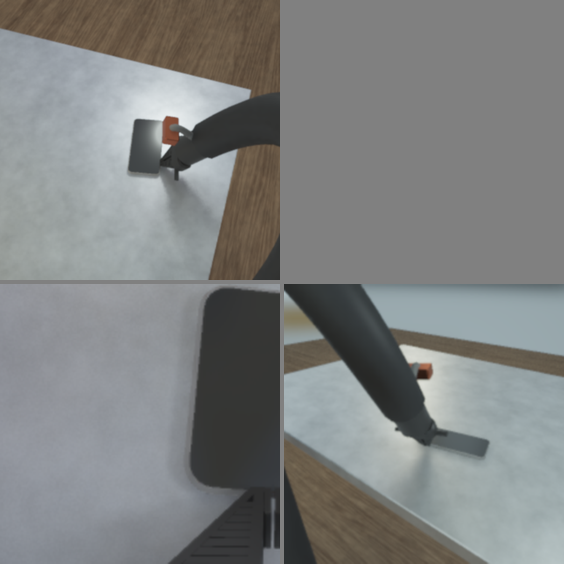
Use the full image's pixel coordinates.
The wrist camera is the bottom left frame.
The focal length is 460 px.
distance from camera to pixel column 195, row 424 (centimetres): 15
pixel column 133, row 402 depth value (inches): 7
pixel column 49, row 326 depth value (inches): 7
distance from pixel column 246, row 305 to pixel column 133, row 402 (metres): 0.05
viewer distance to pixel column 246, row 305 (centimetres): 16
